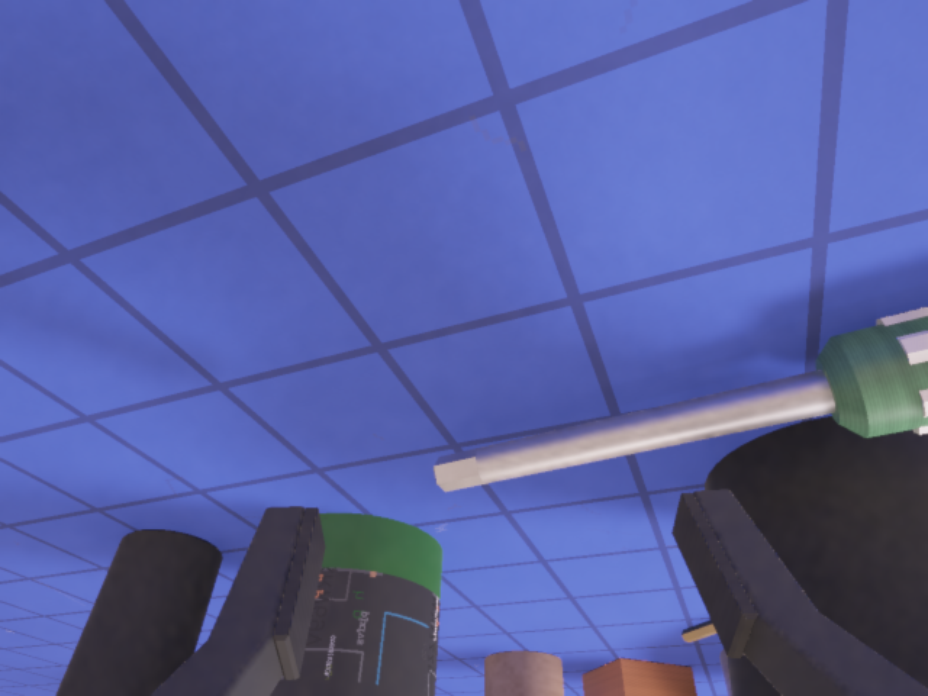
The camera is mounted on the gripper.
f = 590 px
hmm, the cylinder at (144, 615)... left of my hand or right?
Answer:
Left for the cylinder at (144, 615).
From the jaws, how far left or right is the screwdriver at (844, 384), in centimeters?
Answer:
Maybe 5.2 centimeters to the right.
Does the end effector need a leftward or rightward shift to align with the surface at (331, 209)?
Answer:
Left, I think.
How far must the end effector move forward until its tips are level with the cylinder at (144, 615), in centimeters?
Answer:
Around 3.3 centimeters forward.
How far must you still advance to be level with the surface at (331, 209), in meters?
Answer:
The surface at (331, 209) is 0.011 meters ahead.
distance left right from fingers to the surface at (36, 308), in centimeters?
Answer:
7.9 centimeters to the left.
